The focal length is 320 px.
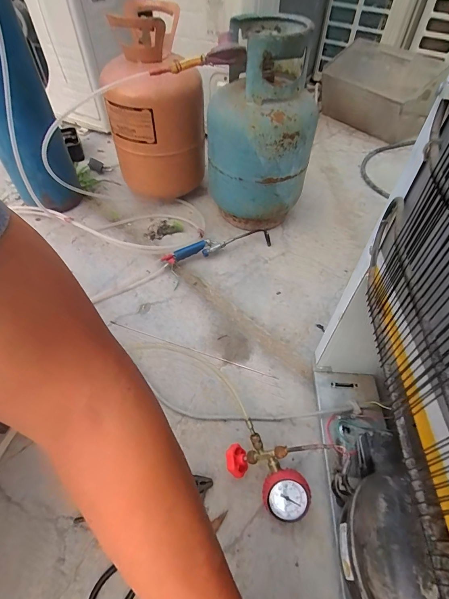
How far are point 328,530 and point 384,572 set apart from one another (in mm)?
187

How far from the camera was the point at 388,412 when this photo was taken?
0.502 metres

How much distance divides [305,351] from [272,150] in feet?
1.384

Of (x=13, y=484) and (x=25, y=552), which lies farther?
(x=13, y=484)

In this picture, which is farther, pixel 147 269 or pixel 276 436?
pixel 147 269

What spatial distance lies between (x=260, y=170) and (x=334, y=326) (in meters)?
0.406

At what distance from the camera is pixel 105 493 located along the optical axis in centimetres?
20.2

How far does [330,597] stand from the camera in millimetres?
412

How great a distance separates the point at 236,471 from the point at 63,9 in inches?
51.94

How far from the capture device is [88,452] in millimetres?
197

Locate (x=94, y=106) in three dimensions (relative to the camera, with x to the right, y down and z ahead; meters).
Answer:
(-0.472, -0.699, 1.150)

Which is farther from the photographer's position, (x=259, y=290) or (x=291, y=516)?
(x=259, y=290)

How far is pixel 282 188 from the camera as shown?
0.750 m

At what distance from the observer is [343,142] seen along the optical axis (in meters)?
1.222

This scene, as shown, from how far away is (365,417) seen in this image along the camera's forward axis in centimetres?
52.4

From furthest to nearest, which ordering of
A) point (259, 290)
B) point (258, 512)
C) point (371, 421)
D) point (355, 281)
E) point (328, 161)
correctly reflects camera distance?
point (328, 161), point (259, 290), point (371, 421), point (258, 512), point (355, 281)

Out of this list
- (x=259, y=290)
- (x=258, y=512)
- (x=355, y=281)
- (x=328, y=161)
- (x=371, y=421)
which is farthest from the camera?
(x=328, y=161)

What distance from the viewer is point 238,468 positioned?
471 millimetres

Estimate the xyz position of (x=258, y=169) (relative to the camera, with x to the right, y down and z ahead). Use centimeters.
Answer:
(7.5, -28.7, 70.3)

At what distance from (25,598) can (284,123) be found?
0.869 meters

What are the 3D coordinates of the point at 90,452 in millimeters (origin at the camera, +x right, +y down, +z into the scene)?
(-83, 95, 197)

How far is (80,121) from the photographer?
120.1cm

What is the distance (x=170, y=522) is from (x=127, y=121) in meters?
0.804
